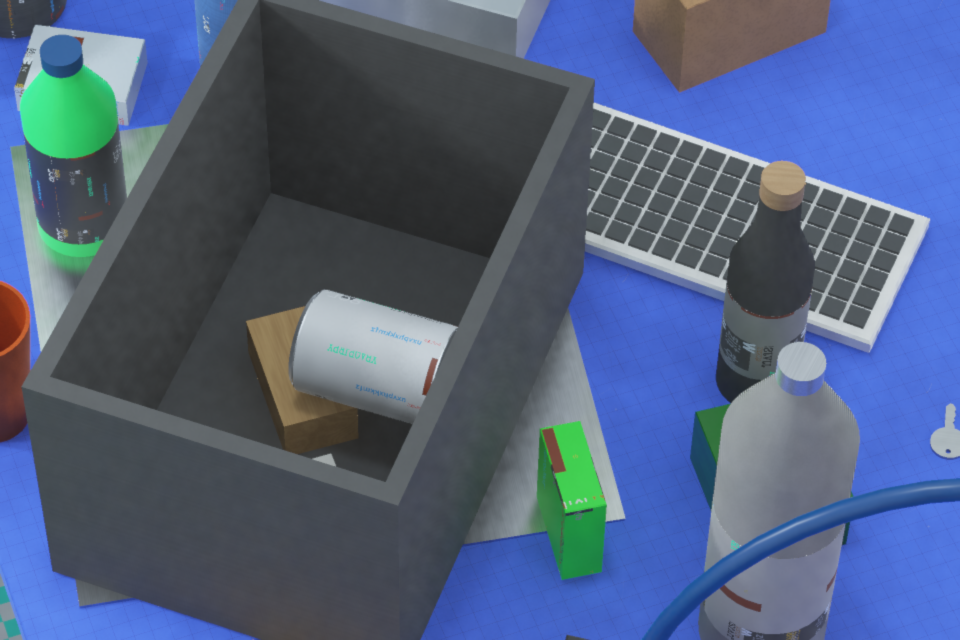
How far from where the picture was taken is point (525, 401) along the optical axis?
240.3cm

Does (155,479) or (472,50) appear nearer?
(155,479)

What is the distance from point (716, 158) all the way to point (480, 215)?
20.1 centimetres

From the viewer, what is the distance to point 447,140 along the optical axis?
7.845ft

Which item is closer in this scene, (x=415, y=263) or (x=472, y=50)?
(x=472, y=50)

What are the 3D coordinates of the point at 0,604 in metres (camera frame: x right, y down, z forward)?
(-0.485, 0.288, 3.355)

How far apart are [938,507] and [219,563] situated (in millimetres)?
519

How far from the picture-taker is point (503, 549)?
233.3cm

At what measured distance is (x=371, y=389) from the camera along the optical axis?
229.7cm

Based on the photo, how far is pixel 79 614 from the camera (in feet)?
7.535

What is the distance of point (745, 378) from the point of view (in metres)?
2.379

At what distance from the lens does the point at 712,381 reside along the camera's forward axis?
2.423 metres

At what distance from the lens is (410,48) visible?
2326 millimetres

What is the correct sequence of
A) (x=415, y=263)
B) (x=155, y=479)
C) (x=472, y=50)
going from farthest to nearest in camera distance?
(x=415, y=263)
(x=472, y=50)
(x=155, y=479)

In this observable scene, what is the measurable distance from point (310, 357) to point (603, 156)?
0.341m

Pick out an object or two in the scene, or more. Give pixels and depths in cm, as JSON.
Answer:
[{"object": "bottle", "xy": [772, 484], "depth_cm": 208.5}, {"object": "box", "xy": [571, 500], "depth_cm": 225.2}]

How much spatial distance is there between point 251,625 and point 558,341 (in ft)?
1.094

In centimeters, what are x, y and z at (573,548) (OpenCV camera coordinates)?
(6.4, 15.7, 228.5)
